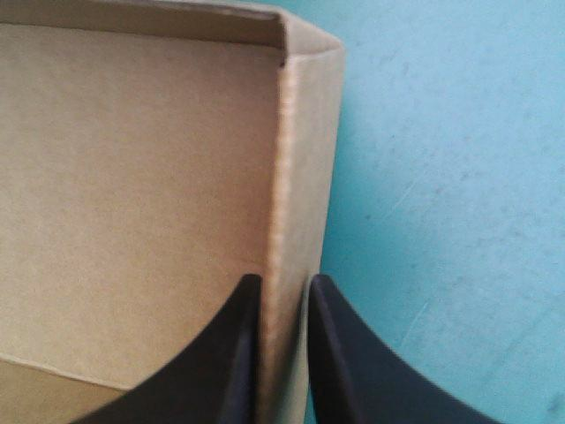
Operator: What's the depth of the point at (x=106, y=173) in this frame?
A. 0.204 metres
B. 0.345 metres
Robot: A.
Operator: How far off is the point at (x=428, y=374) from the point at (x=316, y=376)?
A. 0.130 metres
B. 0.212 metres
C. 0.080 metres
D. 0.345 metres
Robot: A.
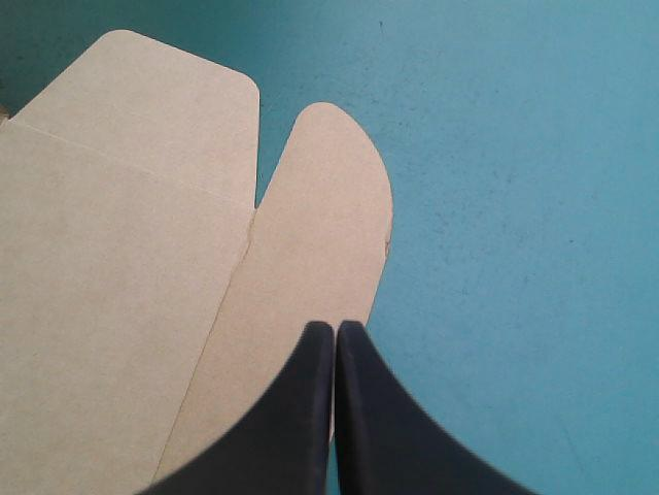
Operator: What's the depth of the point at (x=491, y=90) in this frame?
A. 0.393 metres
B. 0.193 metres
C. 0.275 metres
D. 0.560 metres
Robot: A.
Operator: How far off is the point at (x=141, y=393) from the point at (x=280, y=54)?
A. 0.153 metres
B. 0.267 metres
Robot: B.
